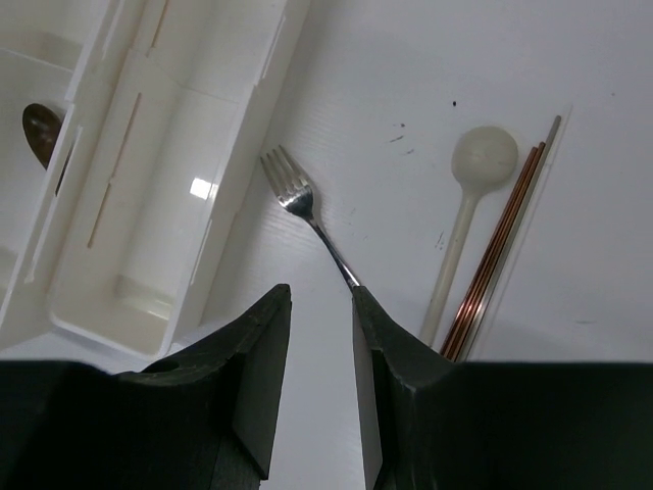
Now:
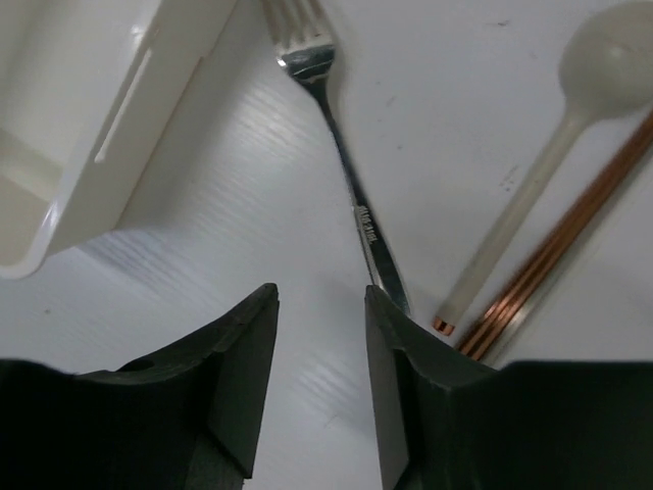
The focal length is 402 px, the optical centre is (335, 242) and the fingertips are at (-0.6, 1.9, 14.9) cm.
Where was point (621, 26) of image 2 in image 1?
[474, 143]
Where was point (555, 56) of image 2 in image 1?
[448, 162]
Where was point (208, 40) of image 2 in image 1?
[238, 202]
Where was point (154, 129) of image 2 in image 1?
[215, 259]
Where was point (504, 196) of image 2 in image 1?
[440, 253]
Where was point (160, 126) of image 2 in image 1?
[218, 256]
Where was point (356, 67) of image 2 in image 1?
[328, 197]
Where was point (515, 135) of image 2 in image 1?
[436, 214]
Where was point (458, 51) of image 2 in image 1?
[388, 173]
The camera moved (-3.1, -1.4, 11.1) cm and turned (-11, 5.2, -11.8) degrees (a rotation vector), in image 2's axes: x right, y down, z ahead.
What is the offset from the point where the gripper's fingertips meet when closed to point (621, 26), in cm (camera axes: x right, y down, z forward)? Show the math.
In image 1: (474, 143)
Lens distortion: small
With the camera's turn undone = (474, 143) rotated by (11, -5.2, 11.8) degrees = (467, 90)
Disparity in x = 467 - 621 = -154 px
Pixels from centre = 467 - 335 = 132 px
Depth = (focal length * move right - pixels from centre * move ahead) / disparity = (402 * (-3.1) - 132 * 11.1) / (-154) = (-1246.2 - 1465.2) / (-154) = -2711.4 / (-154) = 17.6 cm
Right of the camera ~ 12.7 cm
Down from the camera ~ -9.5 cm
From the fingertips = (right, down, depth) - fingertips = (12.7, -9.5, 17.6) - (-0.6, 1.9, 14.9) = (13.3, -11.4, 2.7) cm
Between the fingers? no
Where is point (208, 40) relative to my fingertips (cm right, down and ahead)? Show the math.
In image 1: (238, 202)
Lens distortion: small
With the camera's turn undone = (238, 202) rotated by (11, -5.2, 11.8) degrees = (213, 95)
Disparity in y = 95 - 40 = 55 px
Pixels from centre = 95 - 242 = -147 px
Depth = (focal length * move down - pixels from centre * move ahead) / disparity = (402 * (-1.4) - (-147) * 11.1) / 55 = (-562.8 - (-1631.7)) / 55 = 1068.9 / 55 = 19.4 cm
Right of the camera = (x - centre x) * depth / focal length = (208 - 335) * 19.4 / 402 = -6.1 cm
Down from the camera = (y - centre y) * depth / focal length = (40 - 242) * 19.4 / 402 = -9.7 cm
From the fingertips = (right, down, depth) - fingertips = (-6.1, -9.7, 19.4) - (-0.6, 1.9, 14.9) = (-5.5, -11.6, 4.5) cm
Between the fingers? no
